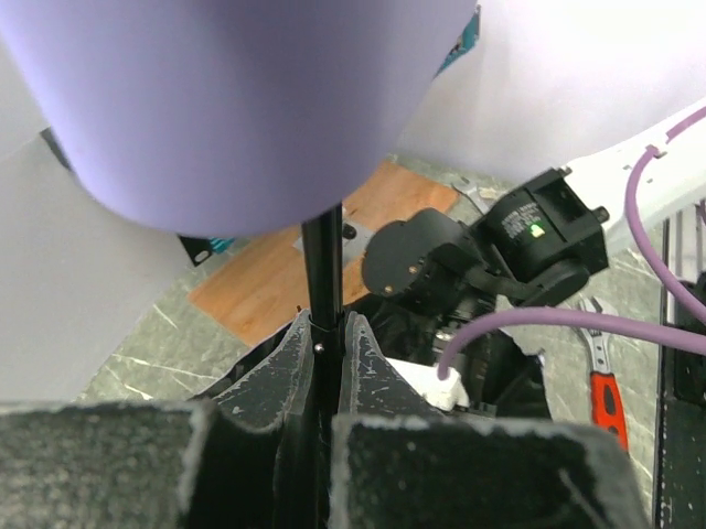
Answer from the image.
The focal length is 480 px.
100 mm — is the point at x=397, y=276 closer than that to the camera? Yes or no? No
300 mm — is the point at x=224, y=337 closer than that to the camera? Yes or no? No
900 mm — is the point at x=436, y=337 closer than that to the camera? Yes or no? Yes
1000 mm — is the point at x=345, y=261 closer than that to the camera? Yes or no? Yes
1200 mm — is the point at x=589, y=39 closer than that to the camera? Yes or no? Yes
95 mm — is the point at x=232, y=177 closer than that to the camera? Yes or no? Yes
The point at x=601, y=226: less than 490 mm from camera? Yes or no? Yes
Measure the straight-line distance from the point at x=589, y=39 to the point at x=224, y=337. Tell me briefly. Between the point at x=589, y=39 and the point at x=224, y=337, the distance is 686 mm.
